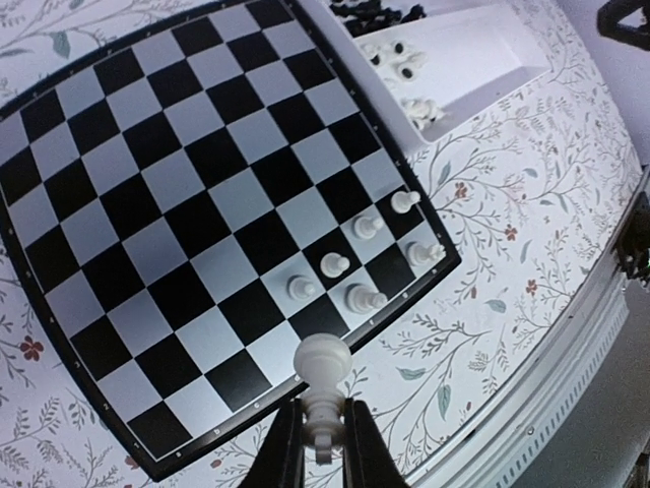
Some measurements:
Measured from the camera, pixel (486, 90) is thirty-two centimetres away.
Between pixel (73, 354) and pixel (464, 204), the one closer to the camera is pixel (73, 354).
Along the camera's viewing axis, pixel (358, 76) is twenty-five centimetres out.
